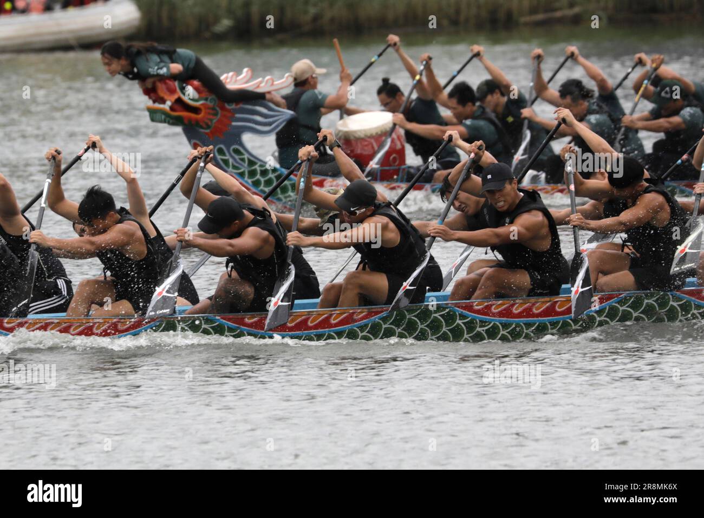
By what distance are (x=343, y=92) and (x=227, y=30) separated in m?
17.0

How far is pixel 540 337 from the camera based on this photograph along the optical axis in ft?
30.6

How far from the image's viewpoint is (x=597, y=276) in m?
9.45

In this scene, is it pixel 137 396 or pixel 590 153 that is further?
pixel 590 153

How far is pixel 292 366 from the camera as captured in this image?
30.0 ft

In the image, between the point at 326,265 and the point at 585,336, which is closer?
the point at 585,336

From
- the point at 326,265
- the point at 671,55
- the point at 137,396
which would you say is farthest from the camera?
the point at 671,55

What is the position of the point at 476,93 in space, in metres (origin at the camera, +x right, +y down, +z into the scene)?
(1.59, -2.12, 15.34)

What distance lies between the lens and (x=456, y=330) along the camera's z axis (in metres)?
9.29

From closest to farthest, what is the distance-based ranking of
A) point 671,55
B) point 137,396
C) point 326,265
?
point 137,396, point 326,265, point 671,55

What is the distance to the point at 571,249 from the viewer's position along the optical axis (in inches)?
503

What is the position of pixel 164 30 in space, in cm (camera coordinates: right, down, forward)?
(-478, -583, 3061)

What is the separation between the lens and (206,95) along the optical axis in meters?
14.2

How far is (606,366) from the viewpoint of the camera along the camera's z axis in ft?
29.0

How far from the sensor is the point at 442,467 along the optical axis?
7301mm

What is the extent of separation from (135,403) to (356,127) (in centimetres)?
698

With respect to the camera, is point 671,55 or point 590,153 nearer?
point 590,153

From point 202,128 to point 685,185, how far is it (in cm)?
582

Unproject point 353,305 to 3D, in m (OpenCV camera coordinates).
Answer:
(0.01, 0.36, 9.30)

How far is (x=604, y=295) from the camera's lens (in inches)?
360

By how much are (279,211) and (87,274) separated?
3.20 m

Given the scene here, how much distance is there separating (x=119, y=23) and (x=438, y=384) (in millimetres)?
23594

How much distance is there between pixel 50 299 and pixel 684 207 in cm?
528
